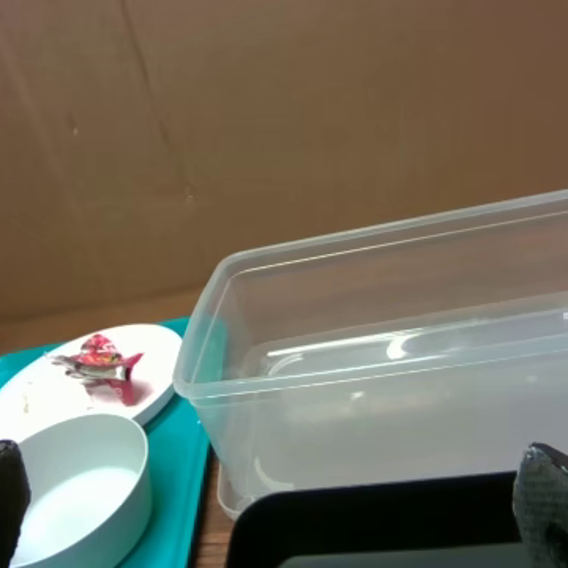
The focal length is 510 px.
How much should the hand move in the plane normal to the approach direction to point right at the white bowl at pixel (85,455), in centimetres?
13.3 centimetres left, 19.6 centimetres down
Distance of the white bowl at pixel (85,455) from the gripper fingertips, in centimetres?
31.8 centimetres
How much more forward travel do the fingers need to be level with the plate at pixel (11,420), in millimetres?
284 millimetres
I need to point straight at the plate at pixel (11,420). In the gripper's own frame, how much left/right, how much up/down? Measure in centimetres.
22.8 centimetres left, 22.6 centimetres down
